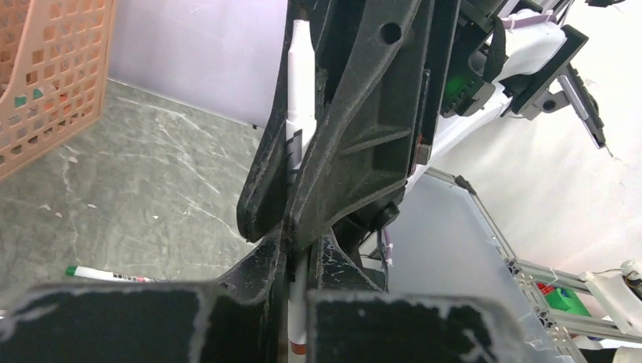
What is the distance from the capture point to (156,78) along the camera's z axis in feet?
2.00

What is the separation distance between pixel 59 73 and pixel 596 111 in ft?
2.47

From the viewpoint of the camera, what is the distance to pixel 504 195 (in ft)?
4.46

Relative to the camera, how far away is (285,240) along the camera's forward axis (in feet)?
0.35

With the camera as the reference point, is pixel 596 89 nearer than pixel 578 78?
No

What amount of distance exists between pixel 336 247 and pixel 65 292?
7.7cm

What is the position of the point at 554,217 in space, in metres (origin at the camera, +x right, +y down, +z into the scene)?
(1.091, 0.166, 1.564)

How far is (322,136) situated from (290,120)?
0.01 meters

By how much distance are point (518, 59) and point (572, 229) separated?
176.7 centimetres

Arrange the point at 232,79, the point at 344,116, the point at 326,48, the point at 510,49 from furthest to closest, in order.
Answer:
the point at 232,79 > the point at 510,49 > the point at 326,48 > the point at 344,116

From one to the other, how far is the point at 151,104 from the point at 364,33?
0.53 m

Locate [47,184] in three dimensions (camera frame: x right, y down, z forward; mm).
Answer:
(-303, 3, 369)

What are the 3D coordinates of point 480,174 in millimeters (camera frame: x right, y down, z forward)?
(582, -24, 1231)

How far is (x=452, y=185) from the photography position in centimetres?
91.9

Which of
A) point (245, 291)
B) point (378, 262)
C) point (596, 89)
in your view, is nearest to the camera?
point (245, 291)

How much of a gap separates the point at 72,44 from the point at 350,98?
0.38 metres

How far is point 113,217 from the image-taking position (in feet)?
1.25

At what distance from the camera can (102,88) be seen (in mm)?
443

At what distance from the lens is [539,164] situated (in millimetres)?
1257

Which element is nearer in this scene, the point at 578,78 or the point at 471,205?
the point at 578,78

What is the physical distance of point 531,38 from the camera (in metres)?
0.34

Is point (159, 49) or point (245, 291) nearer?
point (245, 291)

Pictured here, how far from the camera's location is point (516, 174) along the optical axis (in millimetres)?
1270
